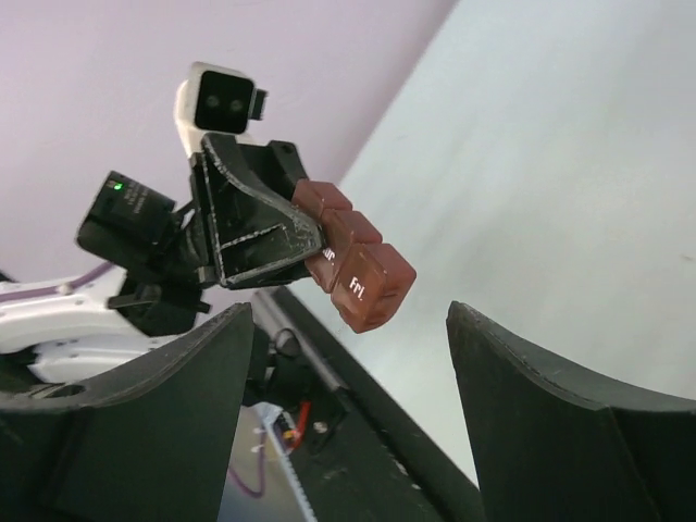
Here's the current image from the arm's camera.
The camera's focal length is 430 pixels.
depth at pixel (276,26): 72.4 centimetres
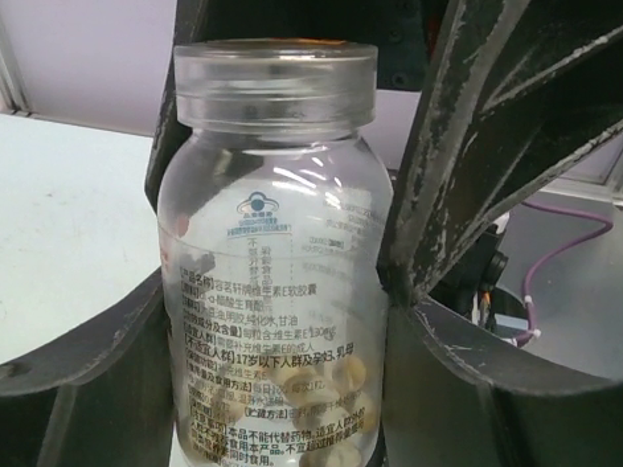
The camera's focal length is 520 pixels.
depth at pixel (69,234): 67.2 centimetres
